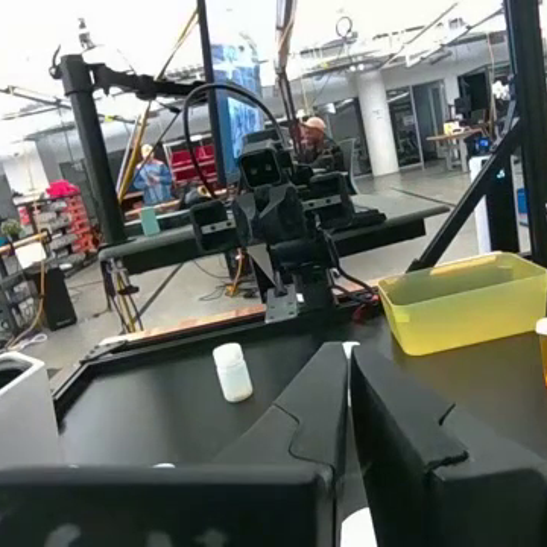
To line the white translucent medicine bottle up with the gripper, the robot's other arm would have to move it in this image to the right.
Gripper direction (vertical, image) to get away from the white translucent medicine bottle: up.
